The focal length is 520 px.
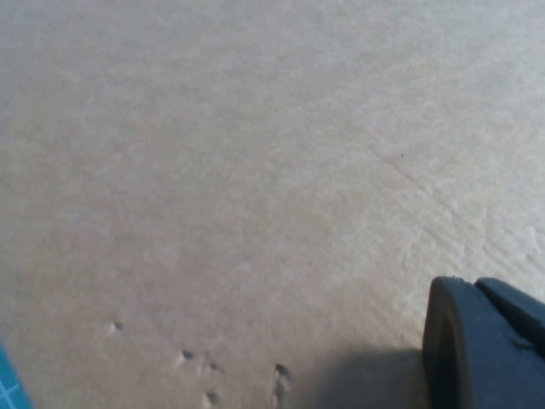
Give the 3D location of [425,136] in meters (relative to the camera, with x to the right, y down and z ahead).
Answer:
(0.051, -0.024, 0.171)

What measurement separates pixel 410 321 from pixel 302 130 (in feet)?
0.23

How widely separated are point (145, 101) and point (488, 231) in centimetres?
11.3

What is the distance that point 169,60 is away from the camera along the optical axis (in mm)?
186

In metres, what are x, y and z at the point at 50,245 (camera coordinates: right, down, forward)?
(-0.054, 0.009, 0.130)

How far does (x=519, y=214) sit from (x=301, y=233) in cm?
6.6

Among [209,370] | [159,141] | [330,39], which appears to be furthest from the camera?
[330,39]

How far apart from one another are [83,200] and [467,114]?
0.424 ft

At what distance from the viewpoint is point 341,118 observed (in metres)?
0.17

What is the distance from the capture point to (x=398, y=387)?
0.373 feet

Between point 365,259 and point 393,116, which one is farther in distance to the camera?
point 393,116

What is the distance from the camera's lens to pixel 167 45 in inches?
7.57

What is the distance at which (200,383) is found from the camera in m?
0.11

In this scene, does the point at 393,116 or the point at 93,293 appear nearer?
the point at 93,293

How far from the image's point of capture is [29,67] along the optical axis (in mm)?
177

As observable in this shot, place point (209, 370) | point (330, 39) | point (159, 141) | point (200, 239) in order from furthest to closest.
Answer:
point (330, 39)
point (159, 141)
point (200, 239)
point (209, 370)

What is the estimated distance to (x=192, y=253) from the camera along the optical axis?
0.434 ft

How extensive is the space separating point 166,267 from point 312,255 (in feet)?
0.12

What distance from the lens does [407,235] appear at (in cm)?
14.3

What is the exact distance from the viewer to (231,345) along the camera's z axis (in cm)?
11.7

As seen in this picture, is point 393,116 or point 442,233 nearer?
point 442,233

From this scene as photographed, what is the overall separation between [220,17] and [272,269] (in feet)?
0.40

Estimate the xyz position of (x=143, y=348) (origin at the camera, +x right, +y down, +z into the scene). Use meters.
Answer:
(-0.028, 0.031, 0.115)
